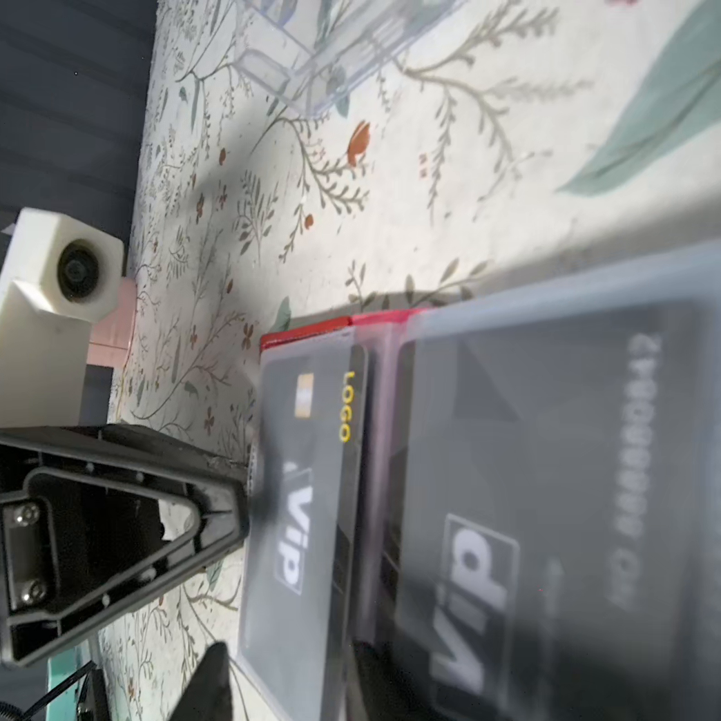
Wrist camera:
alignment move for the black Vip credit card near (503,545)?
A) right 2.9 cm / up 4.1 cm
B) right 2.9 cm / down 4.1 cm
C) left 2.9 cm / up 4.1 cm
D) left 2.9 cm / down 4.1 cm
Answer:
A)
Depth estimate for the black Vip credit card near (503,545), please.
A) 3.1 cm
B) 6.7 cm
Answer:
B)
